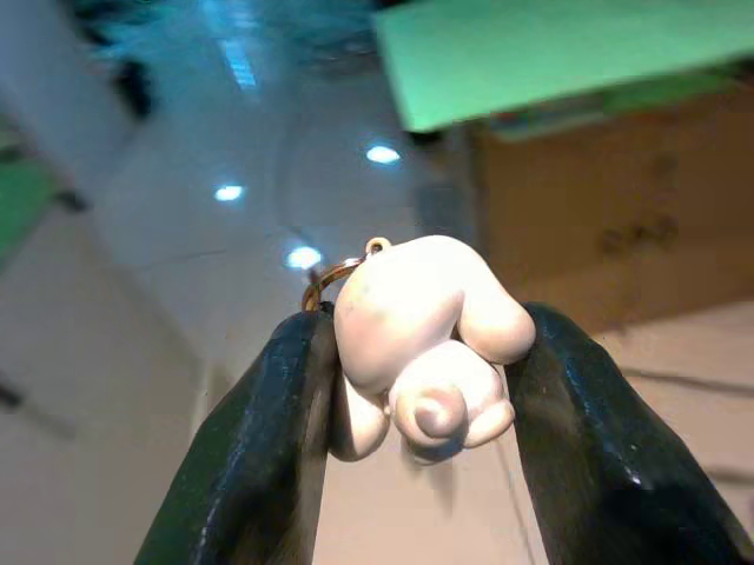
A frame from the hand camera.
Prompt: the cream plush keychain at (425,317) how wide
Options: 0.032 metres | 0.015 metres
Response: 0.032 metres

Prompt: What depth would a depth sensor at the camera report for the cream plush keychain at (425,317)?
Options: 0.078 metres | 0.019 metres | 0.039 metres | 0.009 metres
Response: 0.078 metres

